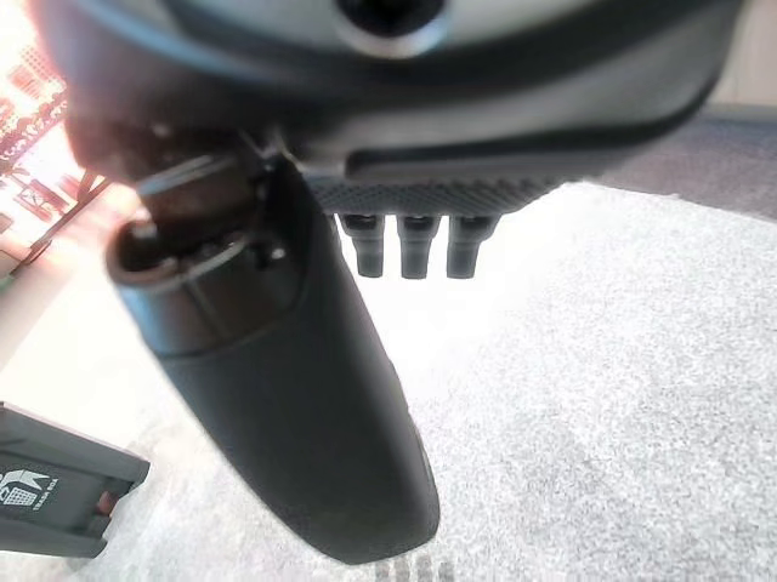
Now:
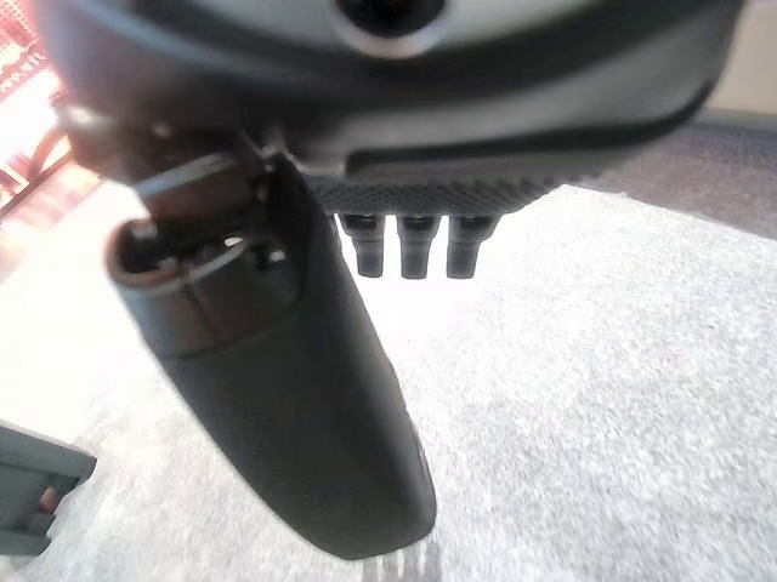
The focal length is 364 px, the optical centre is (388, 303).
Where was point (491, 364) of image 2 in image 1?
[542, 371]
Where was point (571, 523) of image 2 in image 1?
[638, 535]
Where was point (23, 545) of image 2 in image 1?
[81, 546]
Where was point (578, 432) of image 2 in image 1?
[641, 441]
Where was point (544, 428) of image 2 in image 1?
[604, 437]
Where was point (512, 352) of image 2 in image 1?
[564, 359]
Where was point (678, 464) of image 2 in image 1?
[751, 475]
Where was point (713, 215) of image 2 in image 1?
[773, 215]
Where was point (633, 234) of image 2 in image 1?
[688, 236]
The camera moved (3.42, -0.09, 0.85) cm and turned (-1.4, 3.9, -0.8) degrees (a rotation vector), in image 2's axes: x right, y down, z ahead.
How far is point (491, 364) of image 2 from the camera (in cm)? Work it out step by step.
Match in image 1: (542, 371)
Lens distortion: small
Without the rotation = (542, 371) rotated by (1.4, -3.9, 0.8) degrees = (512, 362)
Shift in x = 512 - 491 = 21 px
Pixels from centre = 512 - 388 = 124 px
Depth = (focal length × move right - pixels from centre × move ahead) / shift = (364 × 3.42 - 124 × 0.85) / 21 = (1244.88 - 105.4) / 21 = 1139.48 / 21 = 54.3 cm
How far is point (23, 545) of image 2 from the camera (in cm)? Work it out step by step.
Match in image 1: (81, 546)
Lens distortion: too large to triangulate
Depth by eye ≈ 66.4 cm
